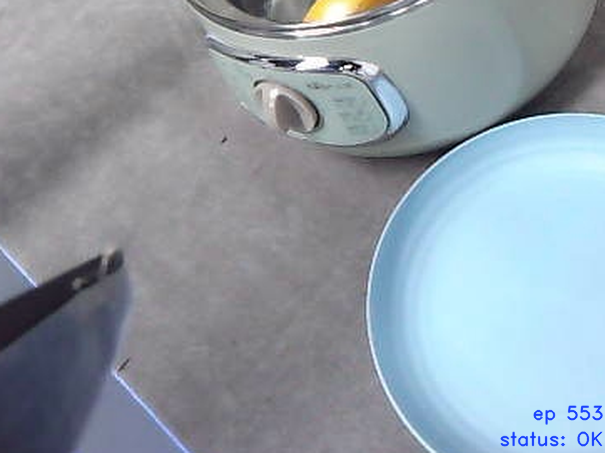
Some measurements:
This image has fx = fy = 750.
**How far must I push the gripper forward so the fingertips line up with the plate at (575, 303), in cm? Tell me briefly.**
Roughly 20.8 centimeters.

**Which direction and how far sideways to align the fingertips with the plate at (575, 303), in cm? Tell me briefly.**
Estimate: 9.2 centimeters right.

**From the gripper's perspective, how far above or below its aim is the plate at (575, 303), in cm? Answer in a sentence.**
Move 15.1 centimeters down.

